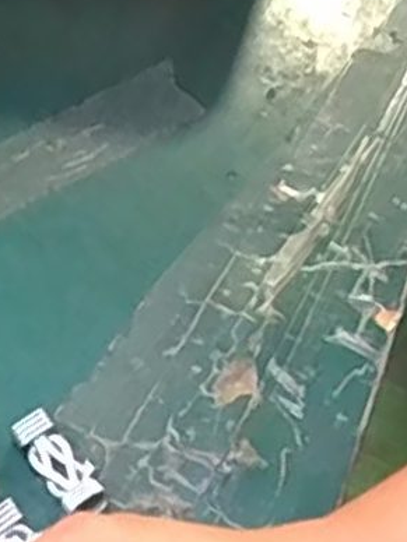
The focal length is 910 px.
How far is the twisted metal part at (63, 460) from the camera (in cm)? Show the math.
Edge pixels: (20, 418), (97, 508)
Real span ~ 4.2 cm
Apparent span = sqrt((97 - 20)**2 + (508 - 418)**2) = 118 px
Distance = focal length * real span / apparent span = 910 * 4.2 / 118 = 32.4 cm
